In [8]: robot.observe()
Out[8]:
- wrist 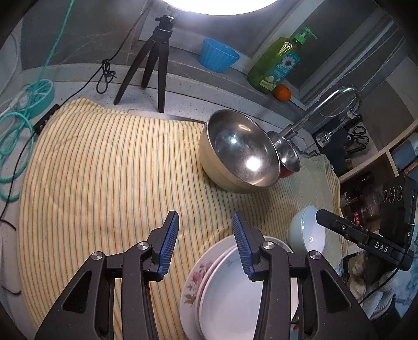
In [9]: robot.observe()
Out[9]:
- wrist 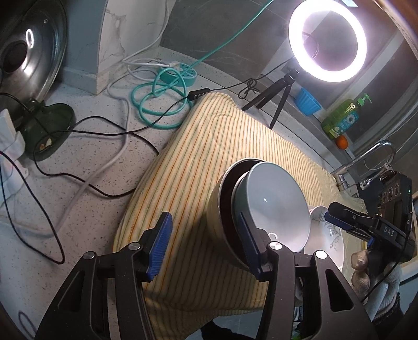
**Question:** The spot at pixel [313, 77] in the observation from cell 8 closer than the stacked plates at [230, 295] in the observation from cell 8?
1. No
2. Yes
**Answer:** 1.

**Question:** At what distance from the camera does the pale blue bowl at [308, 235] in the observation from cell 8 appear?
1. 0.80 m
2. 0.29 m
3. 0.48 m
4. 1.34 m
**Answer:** 2.

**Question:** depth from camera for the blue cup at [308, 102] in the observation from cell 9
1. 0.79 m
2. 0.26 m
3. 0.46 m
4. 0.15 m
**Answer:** 3.

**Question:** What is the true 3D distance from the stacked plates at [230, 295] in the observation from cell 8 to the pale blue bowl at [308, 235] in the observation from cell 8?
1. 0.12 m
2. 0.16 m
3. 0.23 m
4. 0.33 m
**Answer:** 3.

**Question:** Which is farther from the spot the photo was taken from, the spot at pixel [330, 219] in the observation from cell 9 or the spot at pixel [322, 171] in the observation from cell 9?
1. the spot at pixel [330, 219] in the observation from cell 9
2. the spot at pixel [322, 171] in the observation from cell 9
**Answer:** 2.

